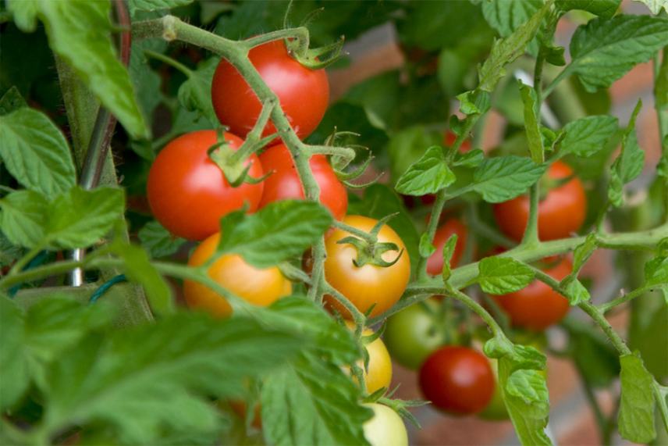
i wonder if the yellow-orange tomato near (232,281) is wider than 4 inches
Reply YES or NO. NO
Set the gripper width for the tomato near (281,80): how wide is it? Tell me briefly. Width-wise, the tomato near (281,80) comes in at 2 inches.
How long is the green leaf near (274,231), as best you can tell? Tell me briefly. The maximum extent of the green leaf near (274,231) is roughly 2 inches.
